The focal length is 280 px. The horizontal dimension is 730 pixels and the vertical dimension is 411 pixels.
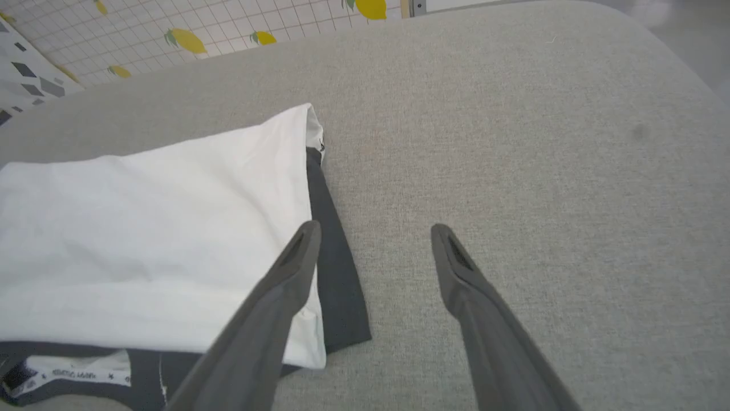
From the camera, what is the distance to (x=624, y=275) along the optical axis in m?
0.15

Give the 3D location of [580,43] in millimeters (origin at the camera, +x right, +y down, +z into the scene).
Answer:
(216, -161, 272)

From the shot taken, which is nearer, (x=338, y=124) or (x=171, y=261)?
(x=171, y=261)

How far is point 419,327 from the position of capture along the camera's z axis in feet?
0.54

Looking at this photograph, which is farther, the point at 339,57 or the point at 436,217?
the point at 339,57

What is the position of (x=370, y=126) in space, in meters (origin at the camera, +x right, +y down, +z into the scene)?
(0.006, -0.068, 0.246)

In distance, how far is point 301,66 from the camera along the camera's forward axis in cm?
31.5

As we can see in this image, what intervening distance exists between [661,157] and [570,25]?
0.19 metres

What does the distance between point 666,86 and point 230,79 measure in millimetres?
430

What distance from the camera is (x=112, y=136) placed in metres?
0.31

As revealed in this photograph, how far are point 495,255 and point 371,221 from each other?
84mm

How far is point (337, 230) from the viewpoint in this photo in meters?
0.20

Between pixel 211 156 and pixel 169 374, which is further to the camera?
pixel 211 156

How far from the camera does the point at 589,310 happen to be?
0.15 m

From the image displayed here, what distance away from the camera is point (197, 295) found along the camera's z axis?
7.42 inches

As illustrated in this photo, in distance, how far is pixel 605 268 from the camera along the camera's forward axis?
0.16 meters

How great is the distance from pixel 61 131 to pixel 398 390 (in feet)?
1.66
